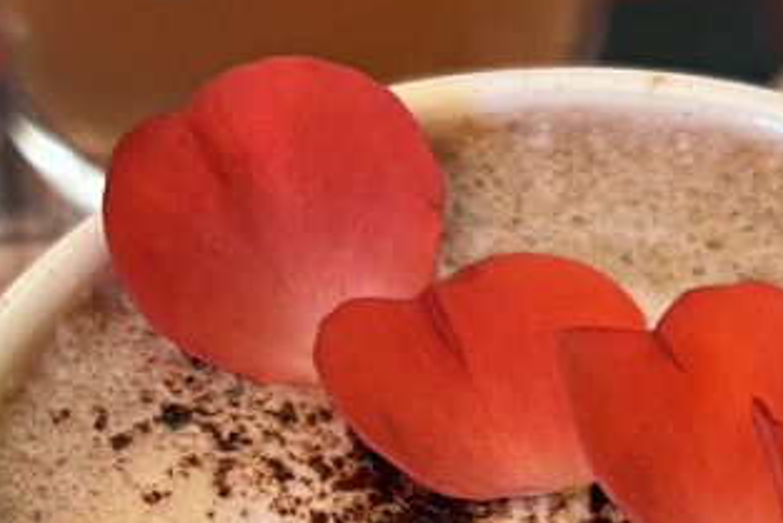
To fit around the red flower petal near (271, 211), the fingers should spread 2 centimeters.
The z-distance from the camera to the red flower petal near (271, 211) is 26 centimeters.
